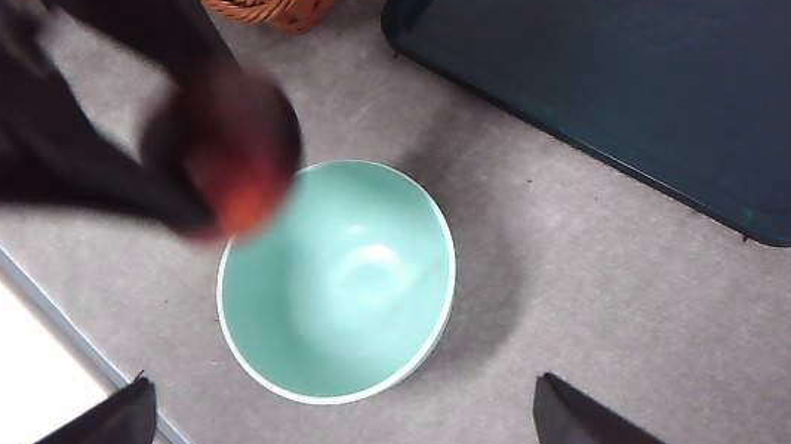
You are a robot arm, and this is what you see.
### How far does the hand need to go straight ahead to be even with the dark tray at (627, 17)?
About 28.2 cm.

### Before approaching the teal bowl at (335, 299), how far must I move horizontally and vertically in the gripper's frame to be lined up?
Shift 0.6 cm to the left and 9.2 cm down.

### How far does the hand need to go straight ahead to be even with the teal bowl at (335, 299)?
About 22.4 cm.

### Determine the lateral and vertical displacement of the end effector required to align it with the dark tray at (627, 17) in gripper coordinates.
To center the dark tray at (627, 17) on the tool axis, the gripper moves 15.4 cm to the right and 5.2 cm up.

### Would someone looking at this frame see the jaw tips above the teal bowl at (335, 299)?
No.

